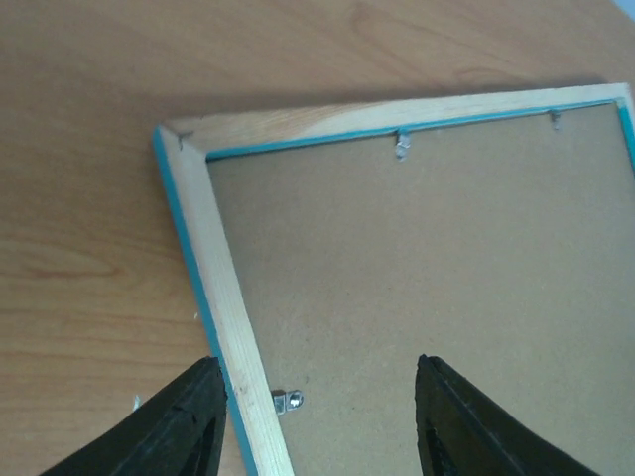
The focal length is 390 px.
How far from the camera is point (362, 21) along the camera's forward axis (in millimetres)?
241

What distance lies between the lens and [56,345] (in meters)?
0.144

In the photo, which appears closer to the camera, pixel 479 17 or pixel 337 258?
pixel 337 258

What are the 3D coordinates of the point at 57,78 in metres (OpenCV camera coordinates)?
(-0.104, -0.065, 0.155)

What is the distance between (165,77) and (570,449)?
0.363 meters

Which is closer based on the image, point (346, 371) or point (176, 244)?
point (176, 244)

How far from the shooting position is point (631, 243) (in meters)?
0.376

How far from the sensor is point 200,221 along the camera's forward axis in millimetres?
169

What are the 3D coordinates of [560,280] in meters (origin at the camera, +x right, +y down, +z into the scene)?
(0.196, 0.033, 0.307)

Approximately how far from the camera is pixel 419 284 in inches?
9.25

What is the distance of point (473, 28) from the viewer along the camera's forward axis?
0.297m

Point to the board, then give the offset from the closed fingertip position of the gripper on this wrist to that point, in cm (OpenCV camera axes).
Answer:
(446, 258), offset (8.4, -2.3, 15.4)

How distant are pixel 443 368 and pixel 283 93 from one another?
16.9 centimetres

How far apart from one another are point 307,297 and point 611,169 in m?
0.356

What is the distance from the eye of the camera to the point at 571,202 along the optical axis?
329 millimetres

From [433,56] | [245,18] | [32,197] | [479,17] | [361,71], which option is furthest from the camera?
[479,17]

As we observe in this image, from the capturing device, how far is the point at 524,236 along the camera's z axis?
0.958 ft

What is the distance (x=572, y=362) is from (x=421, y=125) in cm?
22.3
